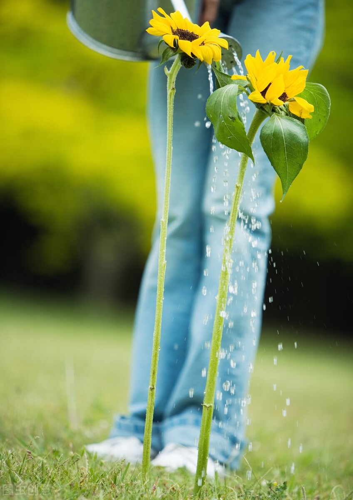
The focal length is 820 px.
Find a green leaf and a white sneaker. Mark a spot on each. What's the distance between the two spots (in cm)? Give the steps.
Green leaf: pixel (285, 147), depth ≈ 128.1 cm
White sneaker: pixel (184, 460), depth ≈ 157.7 cm
Difference across the image ≈ 58.7 cm
Depth difference = 157.7 − 128.1 = 29.6 cm
Straight-line distance = √(difference across the image² + depth difference²) = √(58.7² + 29.6²) = 65.7 cm
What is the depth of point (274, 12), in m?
1.789
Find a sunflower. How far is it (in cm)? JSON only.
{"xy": [188, 36], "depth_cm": 131.9}
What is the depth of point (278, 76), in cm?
128.4
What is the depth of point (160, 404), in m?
1.817
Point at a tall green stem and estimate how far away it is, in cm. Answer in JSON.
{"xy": [162, 270], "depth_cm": 135.2}
